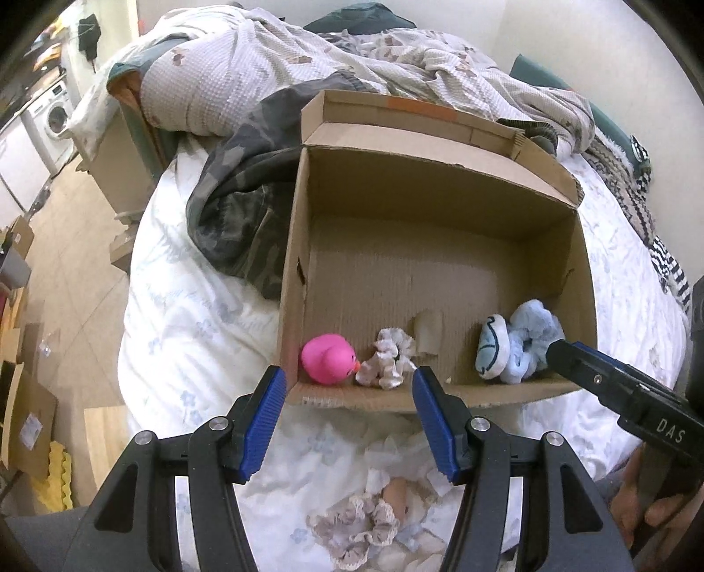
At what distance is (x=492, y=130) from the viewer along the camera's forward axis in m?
0.302

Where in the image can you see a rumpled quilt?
[308, 62]

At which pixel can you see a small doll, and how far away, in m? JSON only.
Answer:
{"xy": [395, 497], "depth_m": 0.188}

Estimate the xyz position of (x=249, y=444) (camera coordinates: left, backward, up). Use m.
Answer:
(0.030, -0.070, -0.044)

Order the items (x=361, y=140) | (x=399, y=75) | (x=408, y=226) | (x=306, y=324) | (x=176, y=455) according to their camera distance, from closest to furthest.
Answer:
(x=176, y=455) → (x=361, y=140) → (x=306, y=324) → (x=408, y=226) → (x=399, y=75)

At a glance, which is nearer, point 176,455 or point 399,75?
point 176,455

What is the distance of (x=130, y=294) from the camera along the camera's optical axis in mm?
257

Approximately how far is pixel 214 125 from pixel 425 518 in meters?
0.572

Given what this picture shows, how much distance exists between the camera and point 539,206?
214 mm

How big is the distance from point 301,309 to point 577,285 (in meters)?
0.282

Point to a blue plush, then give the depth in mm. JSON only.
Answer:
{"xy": [515, 341], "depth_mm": 238}

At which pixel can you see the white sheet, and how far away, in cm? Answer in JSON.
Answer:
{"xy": [185, 317], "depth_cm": 24.2}

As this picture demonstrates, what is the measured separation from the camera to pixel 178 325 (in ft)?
0.788

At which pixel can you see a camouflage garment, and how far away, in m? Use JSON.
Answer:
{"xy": [233, 211], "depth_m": 0.259}

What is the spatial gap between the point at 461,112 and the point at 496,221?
0.180 m

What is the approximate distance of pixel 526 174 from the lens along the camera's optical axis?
0.806 ft

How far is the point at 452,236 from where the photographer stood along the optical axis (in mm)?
292

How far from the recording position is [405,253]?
283 millimetres

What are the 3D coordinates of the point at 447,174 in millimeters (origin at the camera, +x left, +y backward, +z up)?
(-83, -201, 104)

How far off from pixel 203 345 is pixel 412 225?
9.99 inches

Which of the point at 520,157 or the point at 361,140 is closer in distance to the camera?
the point at 361,140

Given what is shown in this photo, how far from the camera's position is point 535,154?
0.869 feet

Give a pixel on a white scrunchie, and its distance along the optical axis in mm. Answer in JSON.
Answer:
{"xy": [387, 359], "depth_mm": 220}
